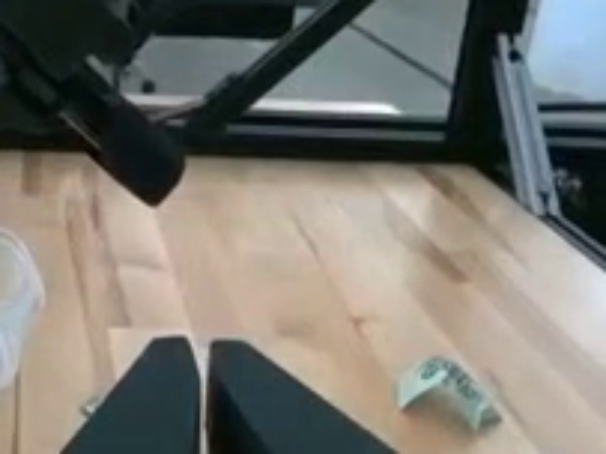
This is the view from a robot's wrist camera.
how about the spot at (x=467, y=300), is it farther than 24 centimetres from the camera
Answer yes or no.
yes
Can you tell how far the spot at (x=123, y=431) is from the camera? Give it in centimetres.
7.9 centimetres
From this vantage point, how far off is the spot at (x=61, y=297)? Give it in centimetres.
47.9 centimetres
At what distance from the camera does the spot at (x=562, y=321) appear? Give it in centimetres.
55.1 centimetres
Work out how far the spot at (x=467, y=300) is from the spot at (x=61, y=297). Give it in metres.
0.223 metres
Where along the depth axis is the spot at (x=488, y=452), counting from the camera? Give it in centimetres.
42.7 centimetres
